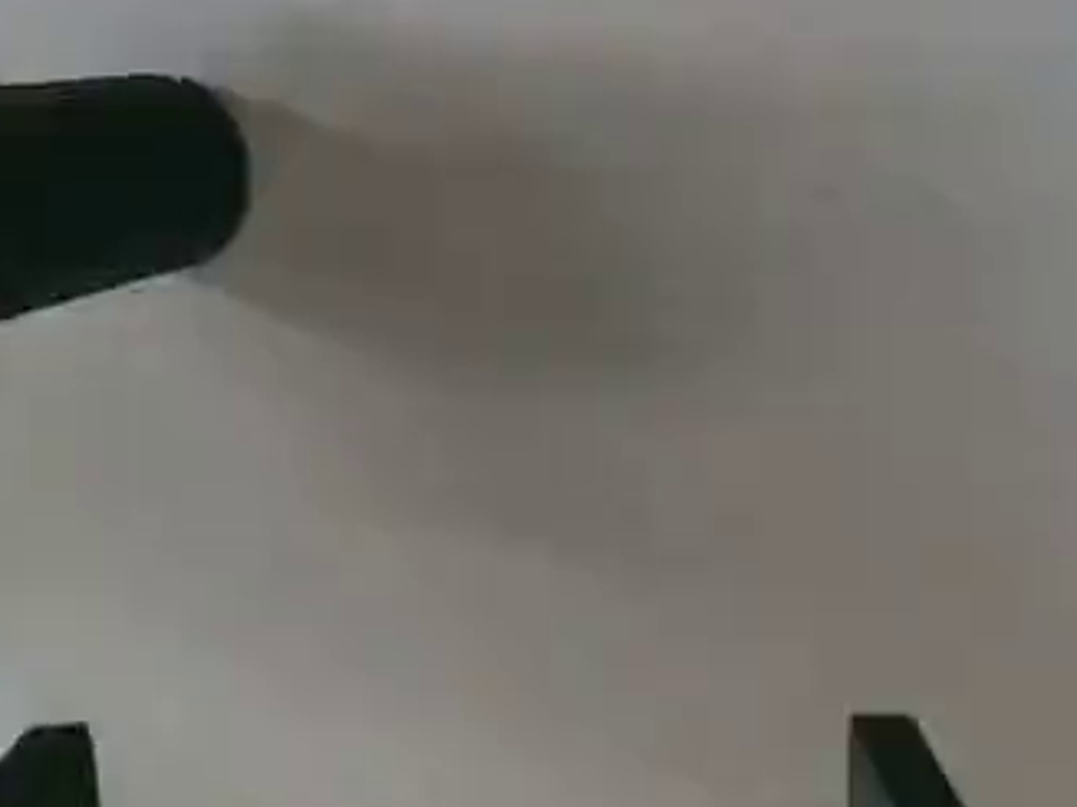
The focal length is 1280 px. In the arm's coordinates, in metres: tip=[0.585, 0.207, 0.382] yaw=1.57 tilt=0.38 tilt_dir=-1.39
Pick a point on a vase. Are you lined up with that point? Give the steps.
Vase: pixel (27, 212)
Where the gripper would land: (887, 256)
Gap right in the image ≈ -0.283 m
Gap up in the image ≈ 0.024 m
Image right, in the arm's axes = (cos(yaw), sin(yaw)) = (cos(1.57), sin(1.57)) = (0.001, 1.000)
Image up, in the arm's axes = (-sin(yaw), cos(yaw)) = (-1.000, 0.001)
Move = gap right × image right + gap up × image up = -0.283 × (0.001, 1.000) + 0.024 × (-1.000, 0.001) = (-0.024, -0.283) m
New position = tip + move = (0.585, 0.207) + (-0.024, -0.283) = (0.561, -0.076) m
Length of the move = √((-0.024)² + (-0.283)²) = 0.284 m
Lined up (within 0.02 m)? 0.284 ≥ 0.02, so no
